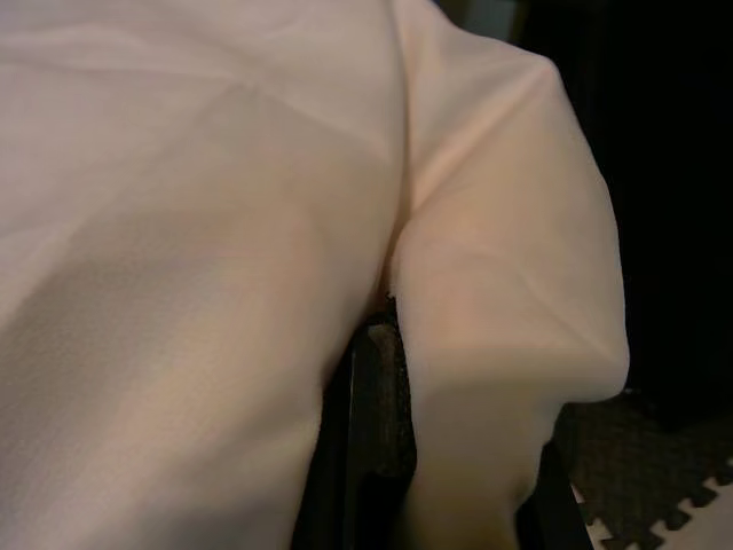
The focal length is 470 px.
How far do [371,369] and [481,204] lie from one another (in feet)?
0.128

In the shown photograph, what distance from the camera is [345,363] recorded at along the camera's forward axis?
6.9 centimetres

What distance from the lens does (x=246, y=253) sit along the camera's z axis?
7.1 cm

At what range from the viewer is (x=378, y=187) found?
96mm

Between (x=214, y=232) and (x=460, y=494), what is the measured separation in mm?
52

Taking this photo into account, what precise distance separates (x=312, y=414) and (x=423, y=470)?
0.66 inches

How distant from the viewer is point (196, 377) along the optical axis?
63 millimetres

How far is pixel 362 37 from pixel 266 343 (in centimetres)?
9.0

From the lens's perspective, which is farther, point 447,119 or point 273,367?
point 447,119

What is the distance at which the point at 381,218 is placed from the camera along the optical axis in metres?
0.091

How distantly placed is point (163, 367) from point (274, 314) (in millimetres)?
17

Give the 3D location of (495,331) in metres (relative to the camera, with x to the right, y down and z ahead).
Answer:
(0.017, 0.008, 0.063)

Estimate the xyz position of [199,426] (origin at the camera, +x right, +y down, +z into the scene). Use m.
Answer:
(-0.022, 0.021, 0.061)

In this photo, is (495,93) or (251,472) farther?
(495,93)

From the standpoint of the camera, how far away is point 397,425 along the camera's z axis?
63 millimetres

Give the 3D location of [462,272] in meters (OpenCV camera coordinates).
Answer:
(0.015, 0.000, 0.070)

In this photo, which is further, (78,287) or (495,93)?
(495,93)

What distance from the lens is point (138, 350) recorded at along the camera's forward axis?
0.065 m

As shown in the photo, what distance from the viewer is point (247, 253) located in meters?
0.071

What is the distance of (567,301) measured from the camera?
0.069 metres

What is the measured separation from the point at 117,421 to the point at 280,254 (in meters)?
0.032
